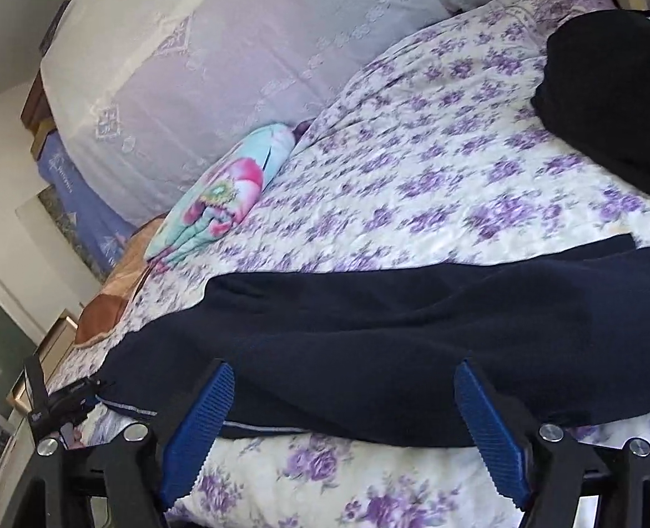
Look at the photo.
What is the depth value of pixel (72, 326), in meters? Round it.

approx. 1.42 m

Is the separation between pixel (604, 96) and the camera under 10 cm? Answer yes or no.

no

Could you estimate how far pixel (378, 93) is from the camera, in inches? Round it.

approx. 30 in

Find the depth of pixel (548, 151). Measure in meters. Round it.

approx. 0.31 m

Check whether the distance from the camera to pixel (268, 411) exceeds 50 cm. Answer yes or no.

no

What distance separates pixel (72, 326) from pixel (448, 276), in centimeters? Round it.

approx. 187 cm

